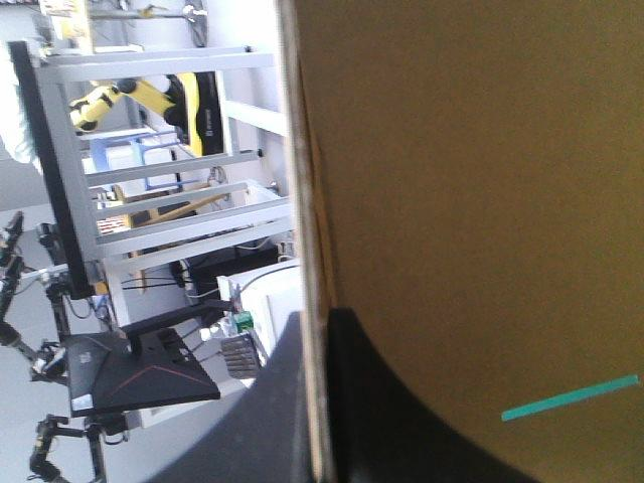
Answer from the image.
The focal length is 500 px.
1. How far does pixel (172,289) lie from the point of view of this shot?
2.28 meters
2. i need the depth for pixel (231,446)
0.07 meters
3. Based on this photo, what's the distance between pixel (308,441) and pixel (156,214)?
2.81 meters
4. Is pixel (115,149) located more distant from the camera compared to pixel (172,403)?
yes
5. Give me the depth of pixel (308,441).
0.07 meters
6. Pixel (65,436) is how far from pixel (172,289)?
0.69 meters
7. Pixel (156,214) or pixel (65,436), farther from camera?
pixel (156,214)
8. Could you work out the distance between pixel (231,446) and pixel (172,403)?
1.31 meters
